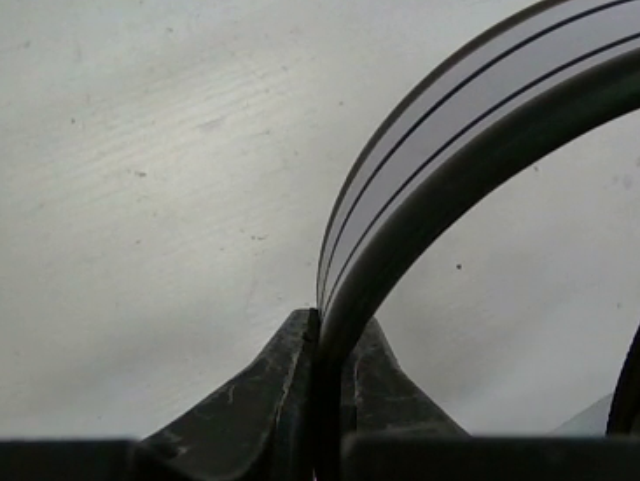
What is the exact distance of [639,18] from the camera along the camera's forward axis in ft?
0.353

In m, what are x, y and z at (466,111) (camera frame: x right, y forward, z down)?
(0.025, 0.115, -0.022)

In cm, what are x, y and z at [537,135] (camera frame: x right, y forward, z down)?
(3.1, 9.7, -1.5)

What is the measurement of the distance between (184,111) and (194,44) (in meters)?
0.030

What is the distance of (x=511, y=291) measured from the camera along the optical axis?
34.8cm

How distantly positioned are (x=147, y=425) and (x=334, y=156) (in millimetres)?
146

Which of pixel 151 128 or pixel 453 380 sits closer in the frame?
pixel 151 128

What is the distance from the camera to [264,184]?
313 mm

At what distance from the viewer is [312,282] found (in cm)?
31.8

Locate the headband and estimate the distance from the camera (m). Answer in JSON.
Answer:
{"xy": [549, 37], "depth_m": 0.116}

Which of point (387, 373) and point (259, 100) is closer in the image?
point (387, 373)

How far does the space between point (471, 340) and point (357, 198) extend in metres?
0.228

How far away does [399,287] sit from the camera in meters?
0.331

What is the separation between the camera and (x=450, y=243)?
340mm

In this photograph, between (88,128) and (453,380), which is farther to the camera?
(453,380)

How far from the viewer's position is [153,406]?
0.296 m

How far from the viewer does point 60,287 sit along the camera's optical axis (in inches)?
11.30

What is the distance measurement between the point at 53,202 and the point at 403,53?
17.5cm
